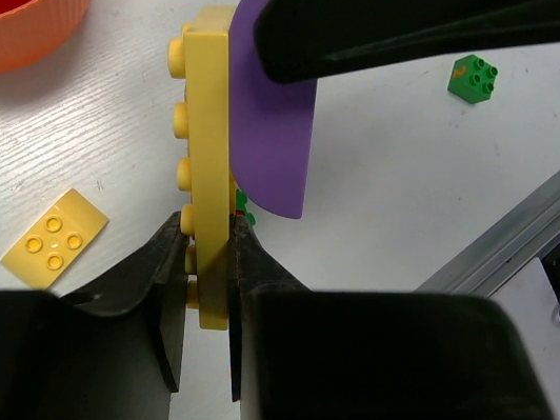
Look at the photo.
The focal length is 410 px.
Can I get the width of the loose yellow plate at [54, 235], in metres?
About 0.032 m across.
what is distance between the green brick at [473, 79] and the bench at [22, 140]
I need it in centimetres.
approx 36.6 cm
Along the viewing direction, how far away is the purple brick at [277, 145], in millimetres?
Estimated at 107 mm.
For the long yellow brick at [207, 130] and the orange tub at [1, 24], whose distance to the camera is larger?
The orange tub is further away.
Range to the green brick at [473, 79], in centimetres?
Close to 35.9 cm.
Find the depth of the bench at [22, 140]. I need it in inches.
Roughly 10.5 in.
